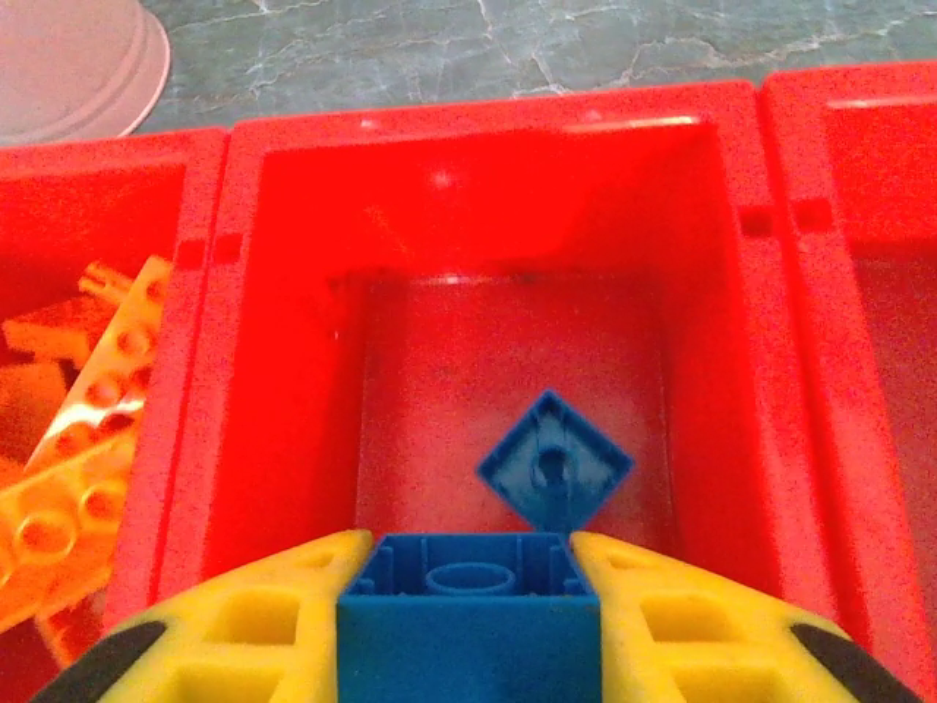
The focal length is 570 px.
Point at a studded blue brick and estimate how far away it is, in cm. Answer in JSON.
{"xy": [454, 618], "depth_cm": 6.6}
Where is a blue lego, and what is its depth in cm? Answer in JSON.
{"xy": [554, 467], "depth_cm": 15.3}
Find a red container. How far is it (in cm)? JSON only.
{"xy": [851, 132], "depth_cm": 12.1}
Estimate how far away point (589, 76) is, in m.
0.220
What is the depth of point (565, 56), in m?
0.225
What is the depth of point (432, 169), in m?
0.137
